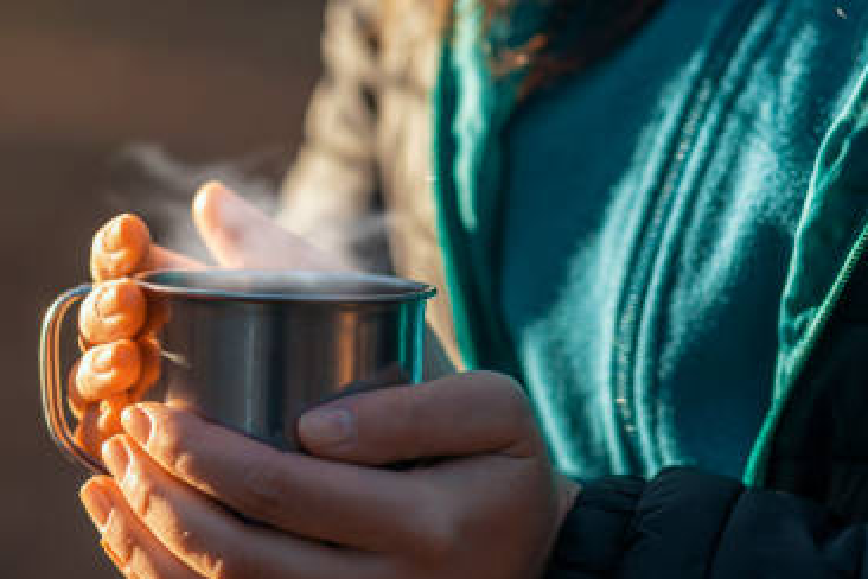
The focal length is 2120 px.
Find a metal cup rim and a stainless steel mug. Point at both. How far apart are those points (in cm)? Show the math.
Metal cup rim: pixel (285, 285), depth ≈ 64.1 cm
Stainless steel mug: pixel (254, 347), depth ≈ 58.8 cm
Difference in the image plane ≈ 2.4 cm
Depth difference = 64.1 - 58.8 = 5.3 cm
Straight-line distance = sqrt(difference in the image plane^2 + depth difference^2) = sqrt(2.4^2 + 5.3^2) = 5.8 cm
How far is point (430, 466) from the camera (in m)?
0.599
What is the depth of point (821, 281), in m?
0.619
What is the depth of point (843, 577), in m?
0.594
